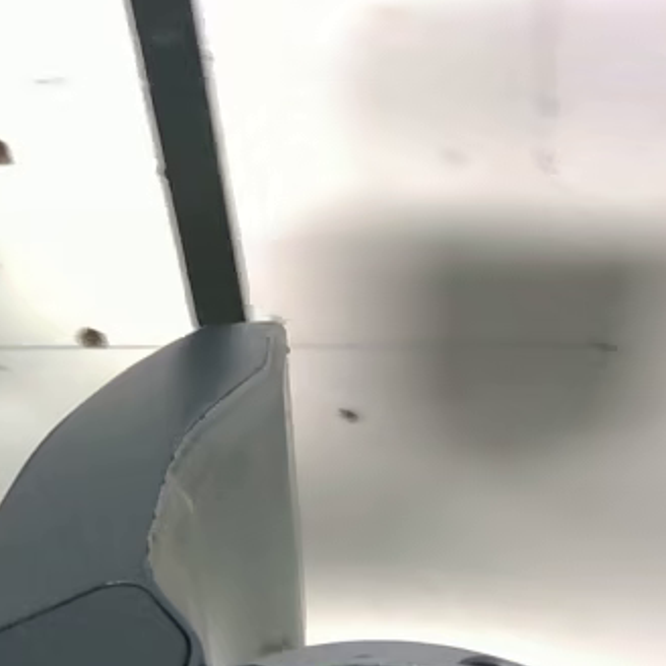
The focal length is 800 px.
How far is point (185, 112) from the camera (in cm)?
23.2
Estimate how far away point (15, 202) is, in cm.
25.8
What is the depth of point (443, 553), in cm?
31.9
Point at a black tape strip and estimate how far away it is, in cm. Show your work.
Location: (183, 118)
Edge pixels: (152, 123), (212, 111)
Span in pixels = √((212 − 152)² + (123 − 111)²) = 61 px
Actual span ≈ 1.8 cm
Depth = focal length × actual span ÷ span in pixels = 800 × 1.8 ÷ 61 = 23.6 cm
